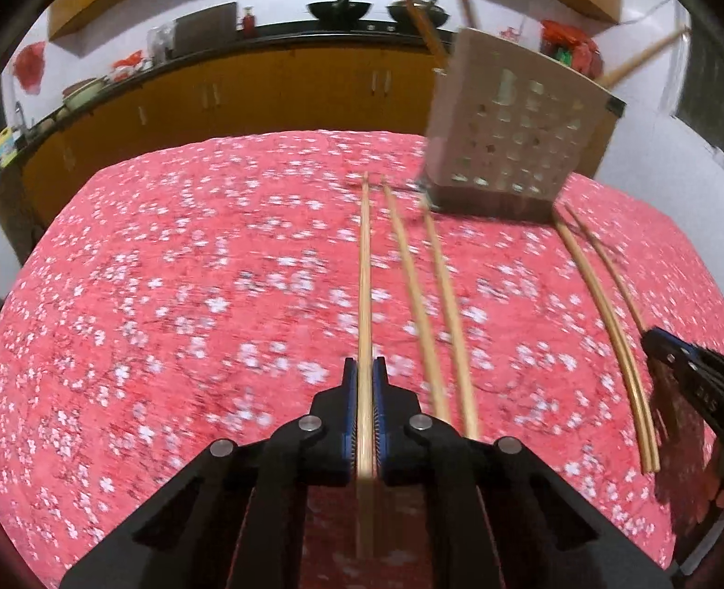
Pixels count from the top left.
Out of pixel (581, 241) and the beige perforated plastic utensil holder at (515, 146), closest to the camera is the beige perforated plastic utensil holder at (515, 146).
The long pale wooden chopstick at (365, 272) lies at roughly 0.16 meters from the camera.
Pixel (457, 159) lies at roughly 0.18 meters from the camera.
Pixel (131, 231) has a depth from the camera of 0.19 meters.
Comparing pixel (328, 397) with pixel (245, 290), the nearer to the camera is pixel (328, 397).
